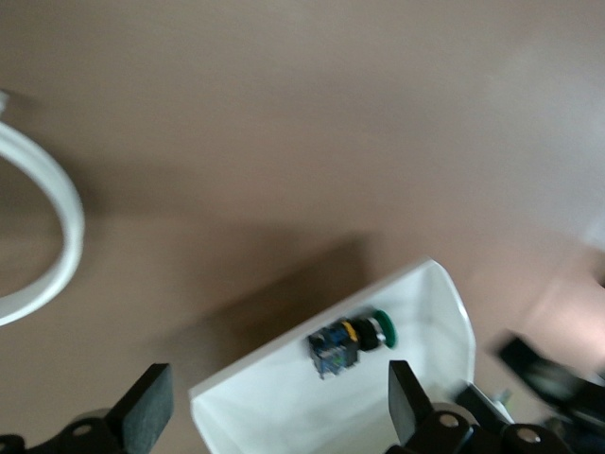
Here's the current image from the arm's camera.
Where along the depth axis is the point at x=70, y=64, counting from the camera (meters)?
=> Around 0.224 meters.
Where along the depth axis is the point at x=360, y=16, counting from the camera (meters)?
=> Around 0.290 meters.
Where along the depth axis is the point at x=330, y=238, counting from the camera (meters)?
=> Around 0.396 meters.
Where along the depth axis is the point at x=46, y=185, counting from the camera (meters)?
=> Around 0.240 meters.
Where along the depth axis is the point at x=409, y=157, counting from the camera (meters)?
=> Around 0.388 meters.
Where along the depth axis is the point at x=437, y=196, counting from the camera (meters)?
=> Around 0.440 meters.
